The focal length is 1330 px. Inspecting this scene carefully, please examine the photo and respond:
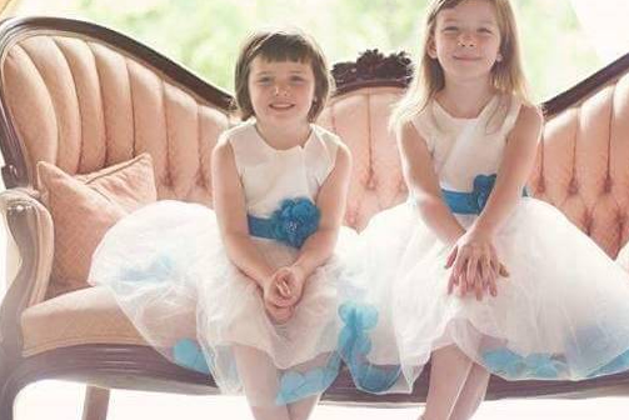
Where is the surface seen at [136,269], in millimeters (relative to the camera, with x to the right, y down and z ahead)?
(-341, 114, 2573)

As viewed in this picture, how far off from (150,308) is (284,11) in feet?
20.4

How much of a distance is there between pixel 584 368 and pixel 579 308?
11 centimetres

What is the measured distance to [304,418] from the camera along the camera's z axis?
247 cm

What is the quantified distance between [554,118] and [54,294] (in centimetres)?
124

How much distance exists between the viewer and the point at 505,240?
2474 millimetres

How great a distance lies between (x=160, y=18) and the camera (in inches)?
346

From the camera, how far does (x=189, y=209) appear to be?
283 centimetres

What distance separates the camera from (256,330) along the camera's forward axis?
7.72ft

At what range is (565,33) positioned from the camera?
8600 mm

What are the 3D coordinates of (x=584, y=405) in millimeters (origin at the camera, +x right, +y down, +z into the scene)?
(818, 593, 4004)

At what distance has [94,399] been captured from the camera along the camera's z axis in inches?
122

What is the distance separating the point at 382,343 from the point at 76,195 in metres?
0.82

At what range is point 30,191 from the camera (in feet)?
9.11

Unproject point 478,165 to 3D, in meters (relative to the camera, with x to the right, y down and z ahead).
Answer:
(0.32, -0.09, 2.61)

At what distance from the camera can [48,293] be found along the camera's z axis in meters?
2.76

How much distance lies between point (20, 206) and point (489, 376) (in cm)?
98

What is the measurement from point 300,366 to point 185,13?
21.4ft
